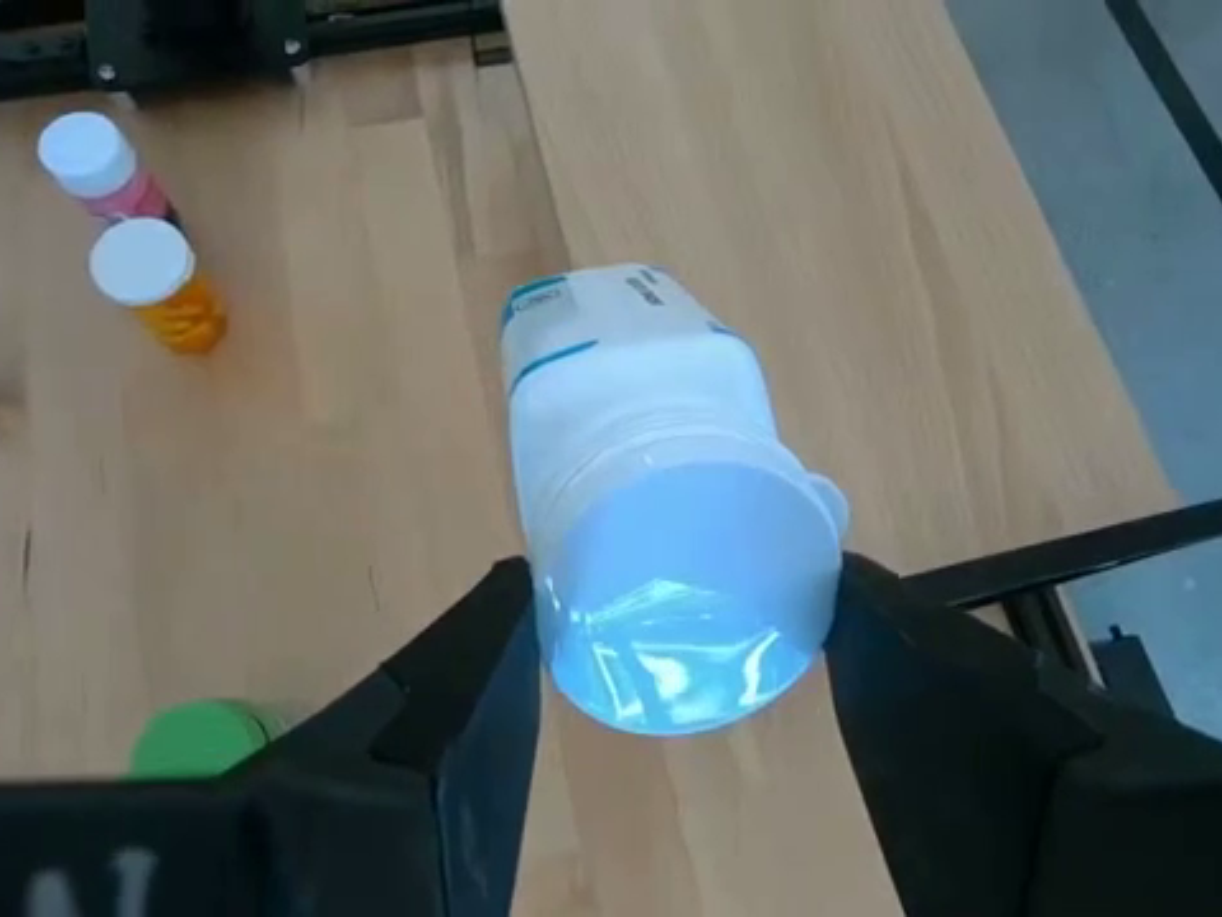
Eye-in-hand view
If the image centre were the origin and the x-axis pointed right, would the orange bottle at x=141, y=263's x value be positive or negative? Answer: negative
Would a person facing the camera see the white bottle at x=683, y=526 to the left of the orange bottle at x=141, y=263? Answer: yes
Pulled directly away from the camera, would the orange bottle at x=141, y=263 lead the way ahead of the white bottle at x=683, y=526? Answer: yes
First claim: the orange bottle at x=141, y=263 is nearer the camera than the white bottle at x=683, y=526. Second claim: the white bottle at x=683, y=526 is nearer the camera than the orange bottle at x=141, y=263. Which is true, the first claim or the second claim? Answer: the second claim
